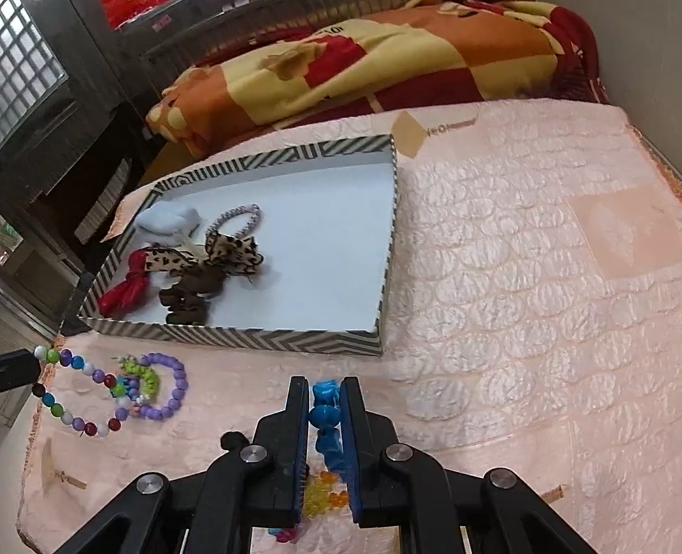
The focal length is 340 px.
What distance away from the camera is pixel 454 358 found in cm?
20.8

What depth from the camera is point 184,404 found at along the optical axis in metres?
0.233

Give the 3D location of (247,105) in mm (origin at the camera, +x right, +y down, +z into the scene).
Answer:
(-117, -225, 386)

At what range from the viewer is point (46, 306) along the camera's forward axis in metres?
1.500

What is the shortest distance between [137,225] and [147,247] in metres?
0.030

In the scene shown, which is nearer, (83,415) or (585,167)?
(83,415)

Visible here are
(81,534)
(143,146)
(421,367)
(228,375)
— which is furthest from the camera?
(143,146)

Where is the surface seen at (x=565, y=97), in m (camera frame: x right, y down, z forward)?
(0.308, -0.248, 0.334)

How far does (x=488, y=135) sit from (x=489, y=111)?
0.144 feet

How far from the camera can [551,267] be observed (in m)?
0.230

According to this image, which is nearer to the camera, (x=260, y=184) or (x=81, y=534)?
(x=81, y=534)

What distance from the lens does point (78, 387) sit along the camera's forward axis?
269mm

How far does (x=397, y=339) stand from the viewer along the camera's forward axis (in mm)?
228

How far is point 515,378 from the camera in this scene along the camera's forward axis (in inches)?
7.42

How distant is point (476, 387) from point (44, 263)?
2243mm

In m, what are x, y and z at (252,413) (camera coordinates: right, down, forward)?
(-0.062, 0.096, 0.217)

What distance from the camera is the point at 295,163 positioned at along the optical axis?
36.6 cm

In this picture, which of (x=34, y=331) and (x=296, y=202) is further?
(x=34, y=331)

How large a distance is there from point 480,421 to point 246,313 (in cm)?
19.7

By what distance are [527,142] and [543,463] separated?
325 millimetres

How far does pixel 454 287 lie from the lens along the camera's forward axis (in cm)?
24.2

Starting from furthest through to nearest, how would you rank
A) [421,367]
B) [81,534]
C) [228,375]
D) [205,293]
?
[205,293] > [228,375] > [421,367] > [81,534]

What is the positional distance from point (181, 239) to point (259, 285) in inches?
5.23
